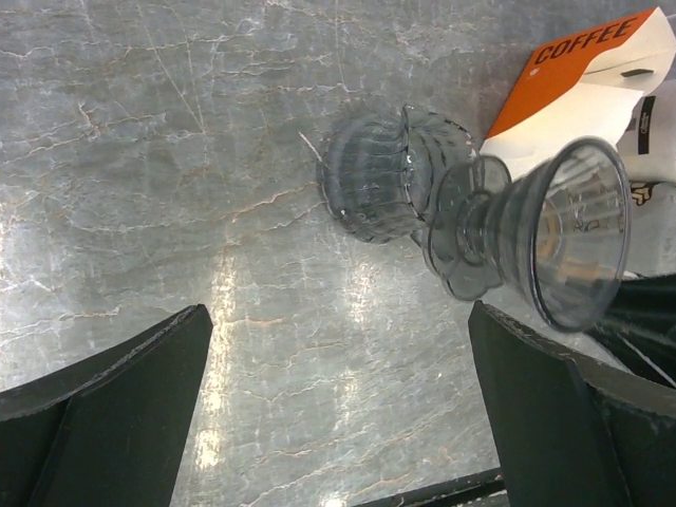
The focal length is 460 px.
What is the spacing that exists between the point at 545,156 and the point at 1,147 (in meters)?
0.424

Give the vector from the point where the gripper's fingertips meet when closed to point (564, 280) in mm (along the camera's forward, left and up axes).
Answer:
(131, -140, 2)

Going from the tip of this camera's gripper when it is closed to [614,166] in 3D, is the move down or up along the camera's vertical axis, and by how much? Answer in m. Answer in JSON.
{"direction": "up", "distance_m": 0.069}

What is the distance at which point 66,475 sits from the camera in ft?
0.236

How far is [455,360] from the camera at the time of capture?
48.8 centimetres

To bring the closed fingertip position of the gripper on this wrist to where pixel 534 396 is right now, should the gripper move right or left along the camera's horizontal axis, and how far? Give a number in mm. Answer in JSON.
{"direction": "right", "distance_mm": 42}

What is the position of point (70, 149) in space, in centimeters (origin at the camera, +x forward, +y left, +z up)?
(28.1, 16.5, 6.4)

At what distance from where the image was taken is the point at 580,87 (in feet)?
1.456

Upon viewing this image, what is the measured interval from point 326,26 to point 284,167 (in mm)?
118

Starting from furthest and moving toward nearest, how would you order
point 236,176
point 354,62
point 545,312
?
point 354,62 > point 236,176 > point 545,312

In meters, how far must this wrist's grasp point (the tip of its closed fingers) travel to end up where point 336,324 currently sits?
0.255

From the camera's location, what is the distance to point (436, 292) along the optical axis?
46.0 centimetres

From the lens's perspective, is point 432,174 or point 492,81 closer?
point 432,174

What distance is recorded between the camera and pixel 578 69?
0.407 meters

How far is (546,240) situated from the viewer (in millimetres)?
290

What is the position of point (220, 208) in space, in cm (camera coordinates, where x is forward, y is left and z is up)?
(33.5, 8.6, 3.3)

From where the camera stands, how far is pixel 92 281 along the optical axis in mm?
296

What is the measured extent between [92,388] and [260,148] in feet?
0.932

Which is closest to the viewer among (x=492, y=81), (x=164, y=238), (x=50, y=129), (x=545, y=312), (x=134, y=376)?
(x=134, y=376)

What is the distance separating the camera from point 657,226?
451mm

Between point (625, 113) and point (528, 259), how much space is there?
295 mm

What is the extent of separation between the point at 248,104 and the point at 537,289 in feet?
0.778

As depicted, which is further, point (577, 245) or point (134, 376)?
point (577, 245)

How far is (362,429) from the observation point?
43.1 cm

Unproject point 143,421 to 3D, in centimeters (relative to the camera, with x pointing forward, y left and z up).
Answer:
(9.9, 4.2, -3.7)

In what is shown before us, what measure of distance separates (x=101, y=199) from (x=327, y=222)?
0.559 feet

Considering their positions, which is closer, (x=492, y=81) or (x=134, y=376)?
(x=134, y=376)
